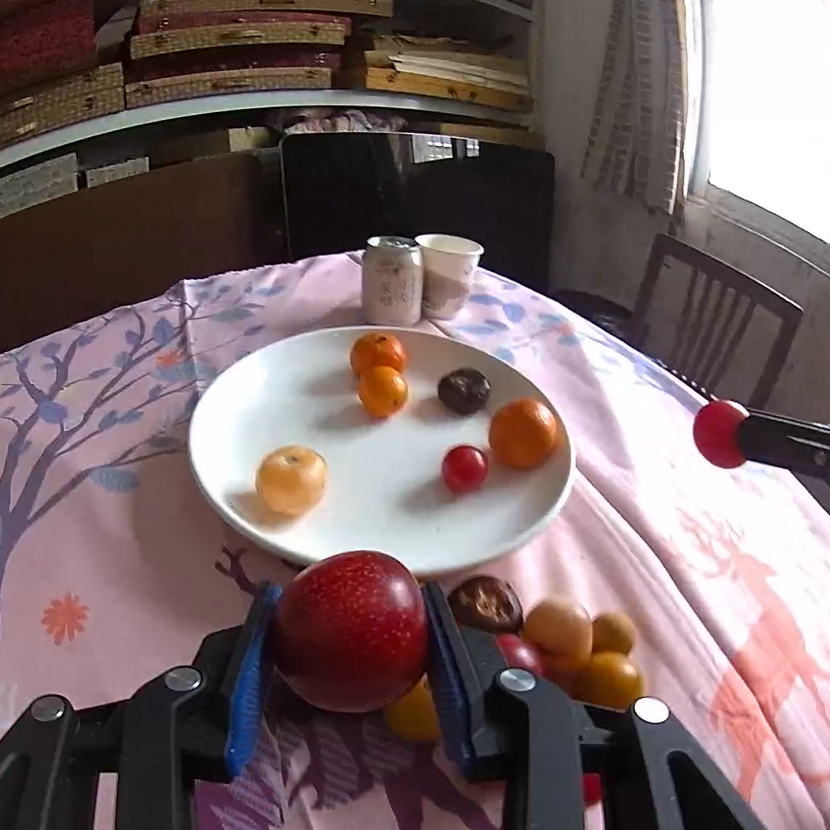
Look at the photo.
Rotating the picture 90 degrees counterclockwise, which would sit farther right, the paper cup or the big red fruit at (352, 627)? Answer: The big red fruit.
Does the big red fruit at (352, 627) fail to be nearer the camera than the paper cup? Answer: No.
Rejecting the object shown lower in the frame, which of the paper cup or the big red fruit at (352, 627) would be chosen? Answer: The paper cup.
